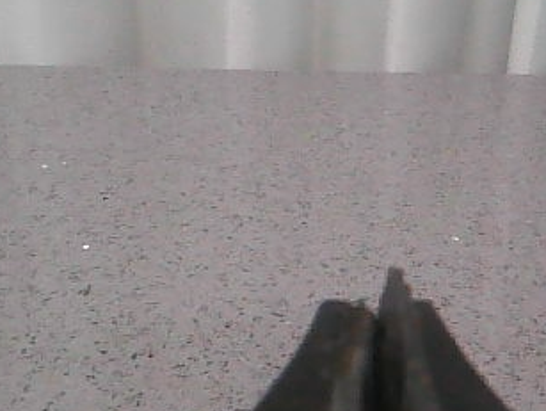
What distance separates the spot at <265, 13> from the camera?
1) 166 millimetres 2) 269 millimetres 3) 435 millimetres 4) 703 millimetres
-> 4
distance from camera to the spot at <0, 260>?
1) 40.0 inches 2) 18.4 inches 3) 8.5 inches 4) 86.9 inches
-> 2
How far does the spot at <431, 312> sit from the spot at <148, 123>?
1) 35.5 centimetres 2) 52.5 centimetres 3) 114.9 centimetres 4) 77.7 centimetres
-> 2
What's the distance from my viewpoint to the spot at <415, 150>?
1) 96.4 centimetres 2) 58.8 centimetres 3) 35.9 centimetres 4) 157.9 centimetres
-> 2
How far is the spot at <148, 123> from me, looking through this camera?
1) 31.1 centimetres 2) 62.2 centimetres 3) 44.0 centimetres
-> 2
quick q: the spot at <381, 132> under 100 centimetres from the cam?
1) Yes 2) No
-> 1
